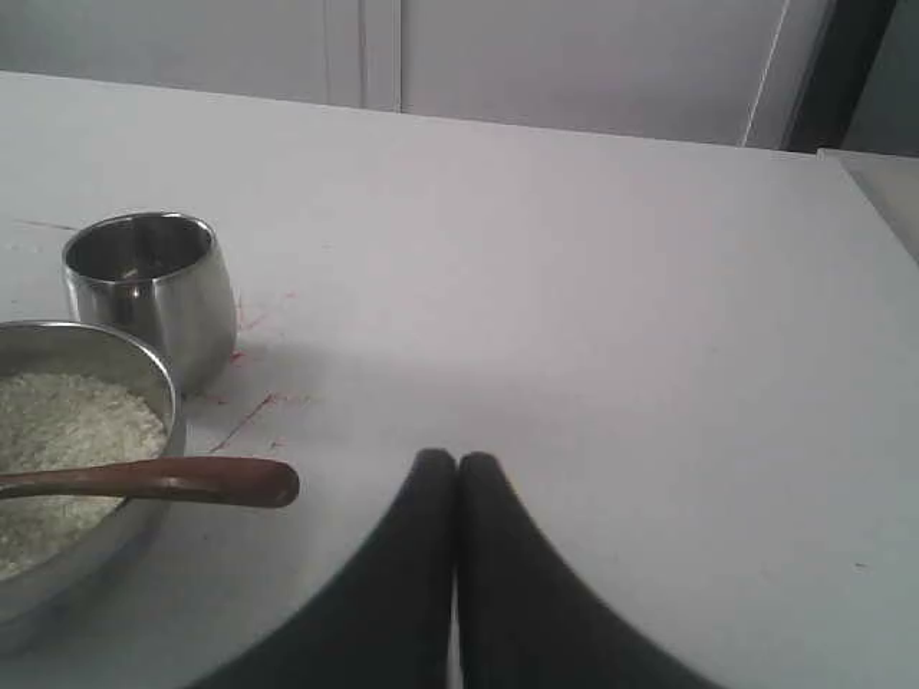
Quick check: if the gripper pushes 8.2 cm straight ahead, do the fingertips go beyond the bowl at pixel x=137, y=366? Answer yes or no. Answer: no
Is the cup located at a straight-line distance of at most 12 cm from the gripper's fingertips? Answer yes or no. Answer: no
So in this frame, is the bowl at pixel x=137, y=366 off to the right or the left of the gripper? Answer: left
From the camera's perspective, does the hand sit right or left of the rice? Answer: right
